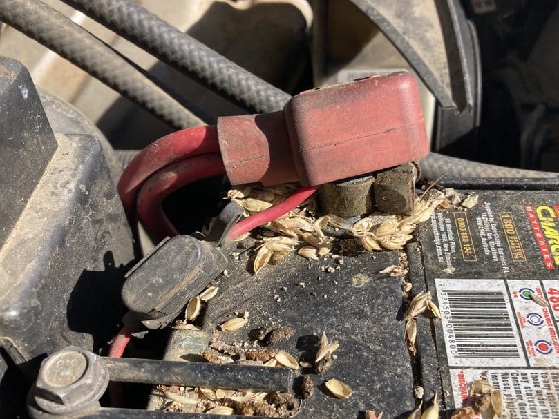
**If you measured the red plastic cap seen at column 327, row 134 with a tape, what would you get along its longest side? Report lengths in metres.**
0.087 metres

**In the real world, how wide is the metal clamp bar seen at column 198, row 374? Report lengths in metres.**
0.008 metres

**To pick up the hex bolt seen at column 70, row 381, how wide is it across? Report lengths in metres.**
0.022 metres

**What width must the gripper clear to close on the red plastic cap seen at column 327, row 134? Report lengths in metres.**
0.039 metres

